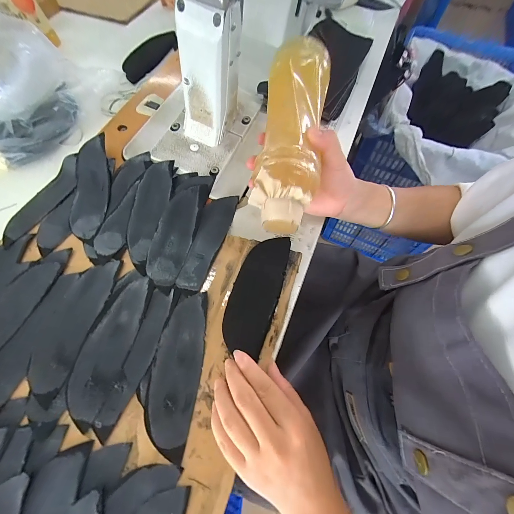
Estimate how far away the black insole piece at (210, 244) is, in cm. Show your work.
Endpoints: (224, 197), (189, 291)
Physical span ≈ 12.5 cm
Span in pixels = √((224 - 189)² + (291 - 197)²) = 100 px
Focal length ≈ 250 px
Depth = focal length × physical span / span in pixels = 250 × 12.5 / 100 = 31.2 cm
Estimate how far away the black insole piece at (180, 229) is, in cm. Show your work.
Endpoints: (195, 185), (157, 286)
Physical span ≈ 13.4 cm
Span in pixels = √((195 - 157)² + (286 - 185)²) = 108 px
Depth = focal length × physical span / span in pixels = 250 × 13.4 / 108 = 31.0 cm
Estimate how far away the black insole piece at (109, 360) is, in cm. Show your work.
Endpoints: (141, 275), (77, 422)
Physical span ≈ 16.4 cm
Span in pixels = √((141 - 77)² + (422 - 275)²) = 160 px
Depth = focal length × physical span / span in pixels = 250 × 16.4 / 160 = 25.6 cm
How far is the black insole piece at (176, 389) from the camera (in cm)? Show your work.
Endpoints: (199, 292), (167, 458)
Physical span ≈ 16.9 cm
Span in pixels = √((199 - 167)² + (458 - 292)²) = 169 px
Depth = focal length × physical span / span in pixels = 250 × 16.9 / 169 = 25.0 cm
